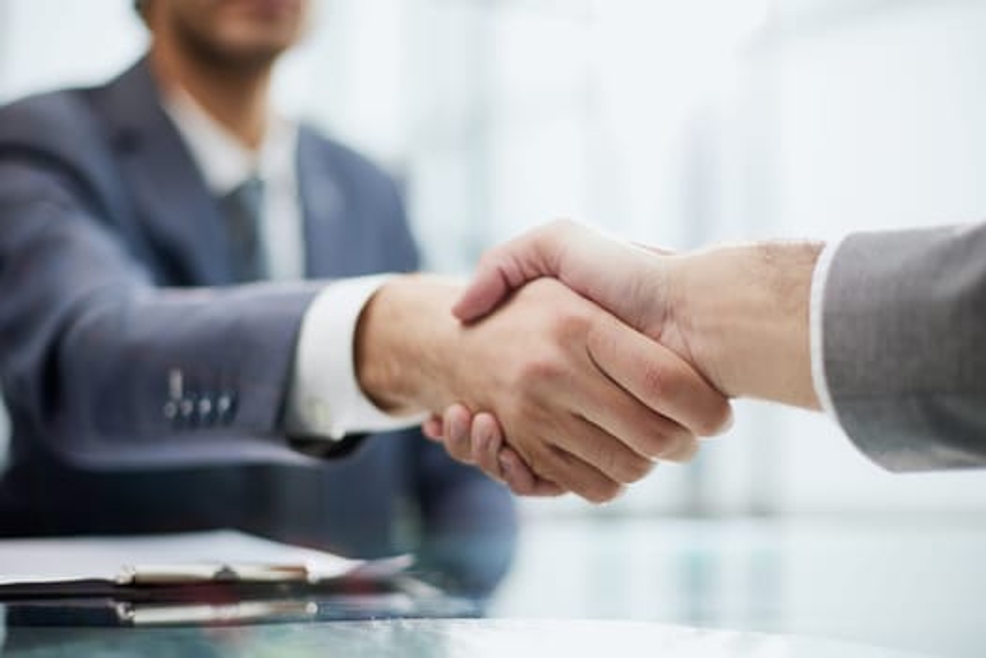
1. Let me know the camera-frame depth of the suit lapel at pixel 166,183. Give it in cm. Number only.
159.2
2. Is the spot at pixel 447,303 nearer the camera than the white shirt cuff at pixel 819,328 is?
no
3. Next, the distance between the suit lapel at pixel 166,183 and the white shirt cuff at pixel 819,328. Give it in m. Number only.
0.814
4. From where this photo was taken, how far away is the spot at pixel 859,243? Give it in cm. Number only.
95.7
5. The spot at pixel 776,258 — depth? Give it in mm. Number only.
1016
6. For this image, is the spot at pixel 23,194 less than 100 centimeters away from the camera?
no
